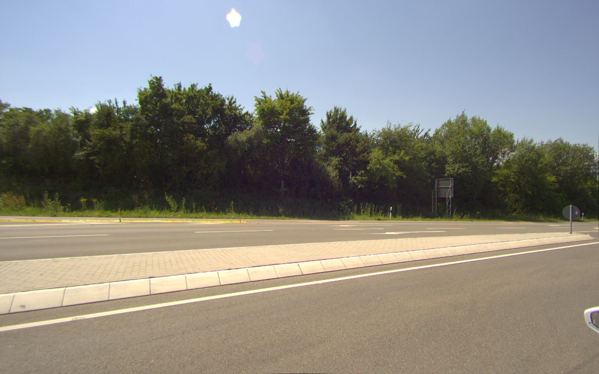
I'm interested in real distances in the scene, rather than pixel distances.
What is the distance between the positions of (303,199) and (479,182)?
1074 inches

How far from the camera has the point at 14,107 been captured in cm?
2446

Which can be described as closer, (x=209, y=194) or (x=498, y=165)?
(x=209, y=194)

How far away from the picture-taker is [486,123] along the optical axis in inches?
1432

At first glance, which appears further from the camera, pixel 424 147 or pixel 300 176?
pixel 424 147

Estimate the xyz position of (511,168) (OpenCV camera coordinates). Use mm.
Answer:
(28921, -2809, 42454)

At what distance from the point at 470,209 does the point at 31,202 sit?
4006cm

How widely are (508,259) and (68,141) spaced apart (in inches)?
1141

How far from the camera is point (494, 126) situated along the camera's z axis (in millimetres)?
35747

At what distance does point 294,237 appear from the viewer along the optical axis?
9661mm

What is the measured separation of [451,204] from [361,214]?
54.2 feet

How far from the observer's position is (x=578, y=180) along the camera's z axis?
2002 inches

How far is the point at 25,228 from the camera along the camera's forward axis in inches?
405

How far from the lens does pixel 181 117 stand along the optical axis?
25527 mm

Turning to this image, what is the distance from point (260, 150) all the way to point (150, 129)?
9291mm

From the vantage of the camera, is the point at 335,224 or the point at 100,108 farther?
the point at 100,108

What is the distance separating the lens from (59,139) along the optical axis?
947 inches

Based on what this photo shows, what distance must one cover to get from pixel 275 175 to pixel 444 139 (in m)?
24.3

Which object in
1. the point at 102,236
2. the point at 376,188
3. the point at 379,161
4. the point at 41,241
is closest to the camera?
the point at 41,241

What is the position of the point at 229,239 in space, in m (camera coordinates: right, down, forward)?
(-2.13, 1.43, 9.03)

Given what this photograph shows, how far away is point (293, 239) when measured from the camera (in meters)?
8.22

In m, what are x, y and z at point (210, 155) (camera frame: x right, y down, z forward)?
(-7.85, -2.75, 26.33)

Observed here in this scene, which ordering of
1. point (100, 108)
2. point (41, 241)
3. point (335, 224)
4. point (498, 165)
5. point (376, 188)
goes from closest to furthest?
1. point (41, 241)
2. point (335, 224)
3. point (100, 108)
4. point (376, 188)
5. point (498, 165)
